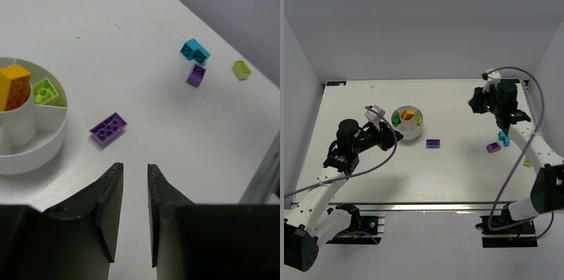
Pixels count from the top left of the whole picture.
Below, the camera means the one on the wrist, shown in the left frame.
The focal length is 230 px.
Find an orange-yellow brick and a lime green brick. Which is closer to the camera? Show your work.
Orange-yellow brick: pixel (9, 86), depth ≈ 25.3 cm
Lime green brick: pixel (47, 92), depth ≈ 31.3 cm
Depths: 25.3 < 31.3
Closer: orange-yellow brick
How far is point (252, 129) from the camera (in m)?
0.56
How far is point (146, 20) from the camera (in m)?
0.61
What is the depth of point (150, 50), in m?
0.56
